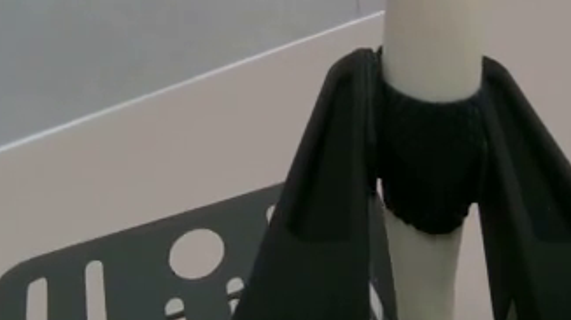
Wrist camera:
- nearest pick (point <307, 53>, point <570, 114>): point <570, 114>
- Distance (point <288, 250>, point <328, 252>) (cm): 0.5
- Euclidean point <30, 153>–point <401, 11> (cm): 47.0
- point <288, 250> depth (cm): 7.4
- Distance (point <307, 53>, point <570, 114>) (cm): 24.1
